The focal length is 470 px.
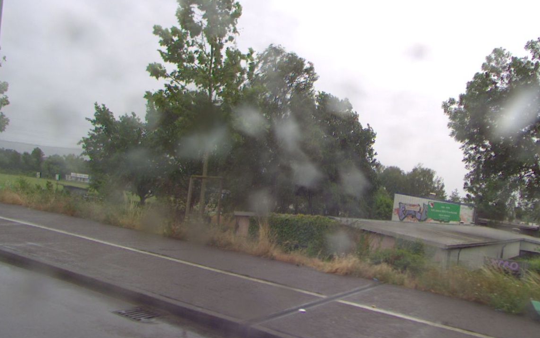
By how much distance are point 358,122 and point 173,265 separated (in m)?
57.8

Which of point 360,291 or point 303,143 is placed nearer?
point 360,291

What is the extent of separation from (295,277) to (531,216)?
2694 centimetres

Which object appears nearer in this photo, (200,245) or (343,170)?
(200,245)

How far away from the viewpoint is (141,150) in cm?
4989

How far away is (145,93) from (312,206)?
39468mm

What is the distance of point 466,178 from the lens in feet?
99.3

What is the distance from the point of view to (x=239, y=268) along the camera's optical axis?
8.47 meters

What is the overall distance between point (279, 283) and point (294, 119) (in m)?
36.3

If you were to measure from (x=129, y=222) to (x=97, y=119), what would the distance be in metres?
44.3

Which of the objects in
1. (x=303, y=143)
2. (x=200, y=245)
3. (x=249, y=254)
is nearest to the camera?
(x=249, y=254)

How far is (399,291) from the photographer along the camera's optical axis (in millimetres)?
7793

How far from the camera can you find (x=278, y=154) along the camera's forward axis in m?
42.8

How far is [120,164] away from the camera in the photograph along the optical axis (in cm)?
5356

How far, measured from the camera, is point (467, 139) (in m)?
28.9

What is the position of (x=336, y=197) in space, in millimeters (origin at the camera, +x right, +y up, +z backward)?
(7801, -3163, -53133)

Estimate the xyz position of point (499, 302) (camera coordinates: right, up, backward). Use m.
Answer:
(3.63, -2.03, -6.91)

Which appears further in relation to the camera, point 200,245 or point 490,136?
point 490,136

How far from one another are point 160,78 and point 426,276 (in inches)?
346

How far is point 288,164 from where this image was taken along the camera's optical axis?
1657 inches

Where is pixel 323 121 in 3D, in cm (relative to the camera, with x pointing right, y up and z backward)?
(702, 584, -6034)

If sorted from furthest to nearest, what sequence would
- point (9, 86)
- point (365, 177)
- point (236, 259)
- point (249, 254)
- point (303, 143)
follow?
point (365, 177), point (303, 143), point (9, 86), point (249, 254), point (236, 259)

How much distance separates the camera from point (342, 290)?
7422mm
